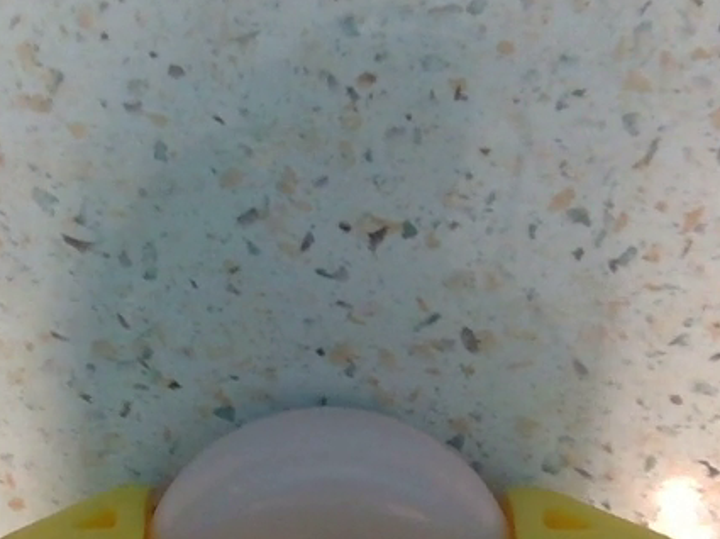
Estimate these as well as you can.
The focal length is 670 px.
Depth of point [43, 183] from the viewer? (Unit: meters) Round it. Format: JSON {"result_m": 0.08}
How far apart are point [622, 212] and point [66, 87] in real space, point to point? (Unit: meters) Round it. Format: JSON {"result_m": 0.07}
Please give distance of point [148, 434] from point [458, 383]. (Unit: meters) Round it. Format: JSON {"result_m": 0.04}
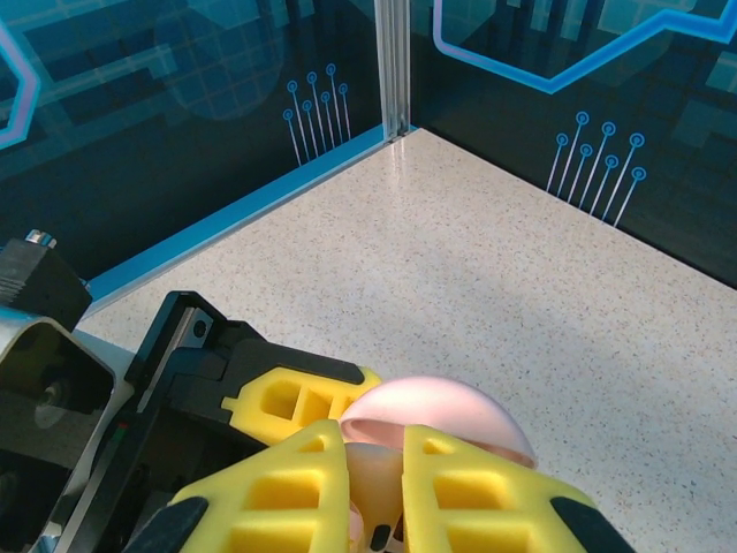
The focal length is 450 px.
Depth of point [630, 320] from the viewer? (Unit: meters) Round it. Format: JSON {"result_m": 0.52}
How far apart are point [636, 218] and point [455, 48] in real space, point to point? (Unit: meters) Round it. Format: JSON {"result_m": 0.36}
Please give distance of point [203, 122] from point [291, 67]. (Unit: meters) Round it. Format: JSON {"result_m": 0.16}
